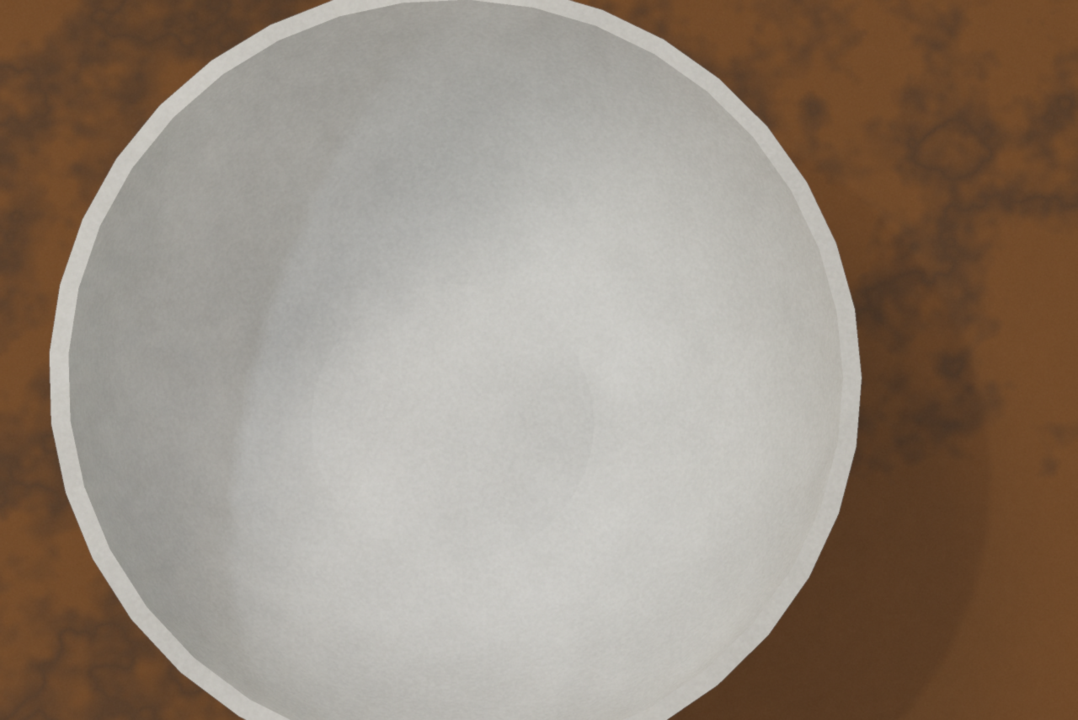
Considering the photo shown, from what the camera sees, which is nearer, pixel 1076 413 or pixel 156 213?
pixel 156 213

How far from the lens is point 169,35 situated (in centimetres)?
44.7

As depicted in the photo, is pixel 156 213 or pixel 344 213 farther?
pixel 344 213

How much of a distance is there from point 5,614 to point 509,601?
8.9cm

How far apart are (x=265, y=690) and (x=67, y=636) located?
5.4cm

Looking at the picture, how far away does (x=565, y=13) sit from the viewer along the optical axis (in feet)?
1.30

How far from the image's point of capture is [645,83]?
1.334ft

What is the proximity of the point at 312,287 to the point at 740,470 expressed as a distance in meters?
0.09

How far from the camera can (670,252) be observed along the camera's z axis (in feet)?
1.40

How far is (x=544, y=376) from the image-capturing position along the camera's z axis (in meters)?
0.43

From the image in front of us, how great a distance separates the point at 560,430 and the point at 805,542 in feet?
0.21

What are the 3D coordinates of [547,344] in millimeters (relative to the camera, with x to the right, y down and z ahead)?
(1, -3, 434)

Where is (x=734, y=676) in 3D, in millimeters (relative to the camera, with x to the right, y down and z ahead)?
(35, 57, 427)

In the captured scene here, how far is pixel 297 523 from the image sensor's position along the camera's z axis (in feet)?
1.39

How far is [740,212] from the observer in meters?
0.41

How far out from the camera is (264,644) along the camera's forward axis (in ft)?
1.31

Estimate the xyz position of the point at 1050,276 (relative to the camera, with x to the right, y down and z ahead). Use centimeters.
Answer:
(9.6, -1.6, 44.6)

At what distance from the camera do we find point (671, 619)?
40.5cm

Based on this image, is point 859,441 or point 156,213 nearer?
point 156,213
